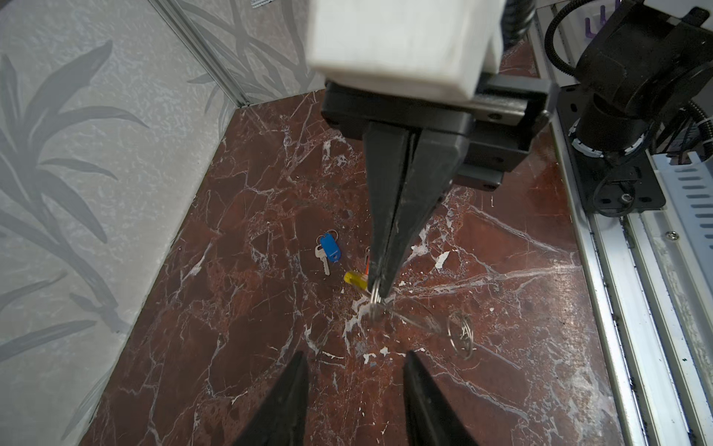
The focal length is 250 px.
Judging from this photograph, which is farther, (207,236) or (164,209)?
(164,209)

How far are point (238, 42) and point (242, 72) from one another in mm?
80

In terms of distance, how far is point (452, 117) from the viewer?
0.105m

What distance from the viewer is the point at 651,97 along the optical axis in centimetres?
22.8

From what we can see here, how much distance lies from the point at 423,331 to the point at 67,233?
1.965 ft

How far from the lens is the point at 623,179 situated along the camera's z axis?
29.0 centimetres

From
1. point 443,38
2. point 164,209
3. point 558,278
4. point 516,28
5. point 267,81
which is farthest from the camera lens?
point 267,81

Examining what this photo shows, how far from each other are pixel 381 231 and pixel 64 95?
63.0cm

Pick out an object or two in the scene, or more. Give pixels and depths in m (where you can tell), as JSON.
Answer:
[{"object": "red-orange tag", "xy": [367, 271]}, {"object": "blue-tagged key", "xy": [329, 251], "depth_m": 0.395}]

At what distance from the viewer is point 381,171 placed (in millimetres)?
116

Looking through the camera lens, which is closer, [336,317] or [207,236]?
[336,317]

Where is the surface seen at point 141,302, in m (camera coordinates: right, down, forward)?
(-0.444, 0.156, 0.517)

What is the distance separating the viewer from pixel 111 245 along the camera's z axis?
0.479 m

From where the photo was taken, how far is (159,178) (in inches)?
22.04

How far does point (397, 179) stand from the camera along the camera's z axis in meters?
0.114

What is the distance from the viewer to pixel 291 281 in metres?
0.402

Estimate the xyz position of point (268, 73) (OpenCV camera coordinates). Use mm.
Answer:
(-238, -381, 684)

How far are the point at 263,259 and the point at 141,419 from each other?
28.4cm
